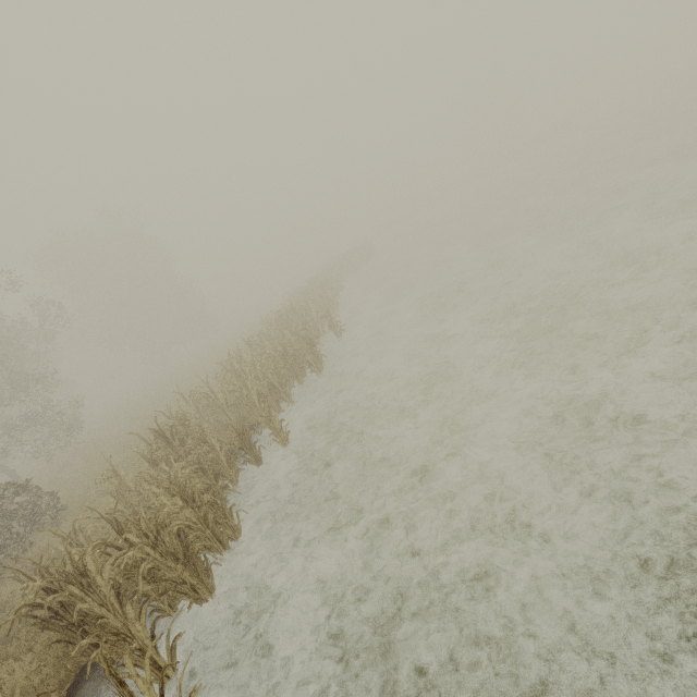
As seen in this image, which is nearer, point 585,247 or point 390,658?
point 390,658

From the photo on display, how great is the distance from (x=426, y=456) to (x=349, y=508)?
5.26 ft

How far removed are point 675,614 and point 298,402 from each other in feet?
29.4

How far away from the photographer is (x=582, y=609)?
3.27m

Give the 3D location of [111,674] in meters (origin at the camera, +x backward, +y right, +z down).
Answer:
(-3.07, -2.09, 2.88)

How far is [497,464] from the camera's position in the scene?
17.3ft

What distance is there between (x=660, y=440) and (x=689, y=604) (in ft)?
6.43

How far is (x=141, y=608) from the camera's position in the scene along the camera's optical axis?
16.2 ft

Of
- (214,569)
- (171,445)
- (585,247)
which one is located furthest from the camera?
(585,247)

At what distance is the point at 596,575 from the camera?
3443 mm

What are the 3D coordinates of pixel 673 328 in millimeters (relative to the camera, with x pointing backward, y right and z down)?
(-5852, 5458, -338)

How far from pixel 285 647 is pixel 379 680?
4.27 ft

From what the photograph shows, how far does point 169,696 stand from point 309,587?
2.00 meters

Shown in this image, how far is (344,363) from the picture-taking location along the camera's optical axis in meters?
12.2

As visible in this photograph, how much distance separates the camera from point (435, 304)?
13.7m

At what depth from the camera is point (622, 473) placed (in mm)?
4184

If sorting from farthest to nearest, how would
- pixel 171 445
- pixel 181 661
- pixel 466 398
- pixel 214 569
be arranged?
pixel 171 445
pixel 466 398
pixel 214 569
pixel 181 661

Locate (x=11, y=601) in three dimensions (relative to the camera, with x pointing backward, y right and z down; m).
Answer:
(-8.14, -7.87, 5.91)

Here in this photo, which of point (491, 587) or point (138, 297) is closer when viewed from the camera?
point (491, 587)

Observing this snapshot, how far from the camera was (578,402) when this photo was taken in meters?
5.51

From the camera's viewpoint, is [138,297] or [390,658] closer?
[390,658]

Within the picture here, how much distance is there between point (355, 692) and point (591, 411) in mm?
4705
